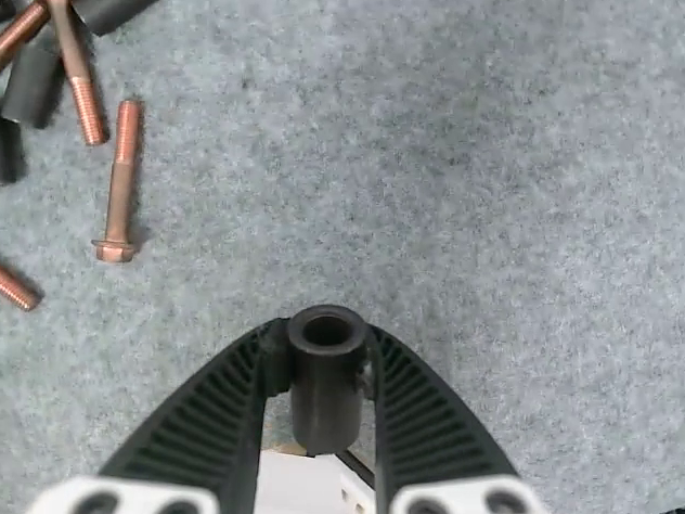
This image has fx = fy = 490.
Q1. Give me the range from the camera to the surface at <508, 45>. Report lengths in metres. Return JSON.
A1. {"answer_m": 0.241}

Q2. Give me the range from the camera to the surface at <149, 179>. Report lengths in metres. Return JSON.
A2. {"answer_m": 0.242}

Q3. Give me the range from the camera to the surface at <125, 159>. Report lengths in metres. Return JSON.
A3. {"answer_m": 0.232}

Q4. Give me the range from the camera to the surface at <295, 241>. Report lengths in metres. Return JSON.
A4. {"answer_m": 0.247}

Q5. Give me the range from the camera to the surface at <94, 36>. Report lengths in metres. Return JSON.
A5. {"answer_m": 0.234}

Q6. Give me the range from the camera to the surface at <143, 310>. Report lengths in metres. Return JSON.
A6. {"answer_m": 0.248}

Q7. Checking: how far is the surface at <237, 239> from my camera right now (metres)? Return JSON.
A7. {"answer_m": 0.246}

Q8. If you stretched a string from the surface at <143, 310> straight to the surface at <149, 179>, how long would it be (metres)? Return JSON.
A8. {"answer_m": 0.065}

